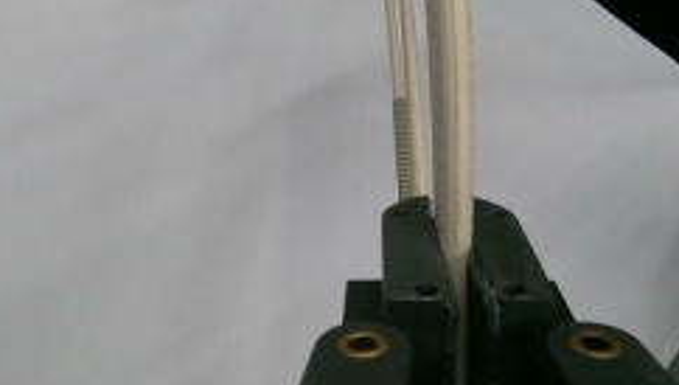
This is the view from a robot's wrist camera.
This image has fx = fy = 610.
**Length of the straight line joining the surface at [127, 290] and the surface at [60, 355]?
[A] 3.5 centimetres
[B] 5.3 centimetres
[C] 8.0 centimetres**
A

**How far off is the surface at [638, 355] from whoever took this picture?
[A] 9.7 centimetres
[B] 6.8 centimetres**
B

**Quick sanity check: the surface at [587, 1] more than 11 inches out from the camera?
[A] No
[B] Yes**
B

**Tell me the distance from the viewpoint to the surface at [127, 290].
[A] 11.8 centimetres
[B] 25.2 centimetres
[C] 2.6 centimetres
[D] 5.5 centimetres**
B

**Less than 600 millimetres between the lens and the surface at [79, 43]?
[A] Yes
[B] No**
A

